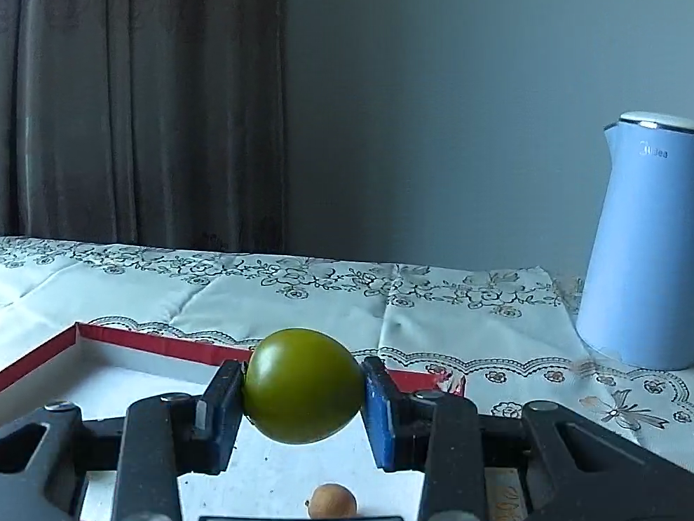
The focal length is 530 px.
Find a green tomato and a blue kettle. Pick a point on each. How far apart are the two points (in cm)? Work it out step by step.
Green tomato: at (303, 385), depth ~ 12.3 cm
Blue kettle: at (654, 289), depth ~ 39.7 cm
Offset in the image plane ~ 31.8 cm
Depth offset = 39.7 - 12.3 = 27.4 cm
Distance = sqrt(offset in the image plane**2 + depth offset**2) = sqrt(31.8**2 + 27.4**2) = 42.0 cm
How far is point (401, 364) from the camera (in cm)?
43.7
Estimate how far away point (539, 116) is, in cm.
103.7
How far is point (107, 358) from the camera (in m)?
0.418
